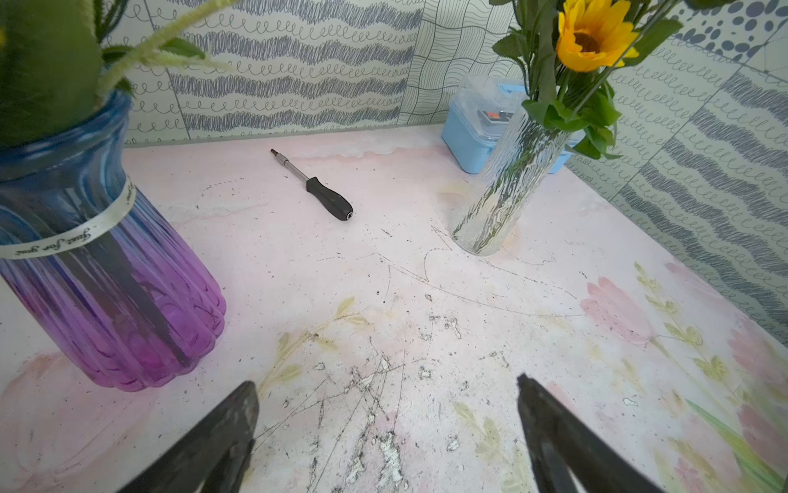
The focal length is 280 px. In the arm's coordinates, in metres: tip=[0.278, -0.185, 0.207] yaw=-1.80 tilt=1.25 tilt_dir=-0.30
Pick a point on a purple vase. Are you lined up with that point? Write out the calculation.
Purple vase: pixel (106, 278)
Spot straight below the gripper: (344, 473)
Offset right in the picture ≈ -0.155 m
Offset up in the picture ≈ 0.066 m
Picture right, in the arm's axes = (cos(yaw), sin(yaw)) = (cos(-1.80), sin(-1.80)) = (-0.227, -0.974)
Picture up, in the arm's axes = (-sin(yaw), cos(yaw)) = (0.974, -0.227)
Move = offset right · picture right + offset up · picture up = -0.155 · (-0.227, -0.974) + 0.066 · (0.974, -0.227) = (0.099, 0.136) m
Target = tip + move = (0.278, -0.185) + (0.099, 0.136) = (0.377, -0.049) m
Distance to move = √(0.099² + 0.136²) = 0.168 m
Lined up (within 0.02 m)? 0.168 ≥ 0.02, so no
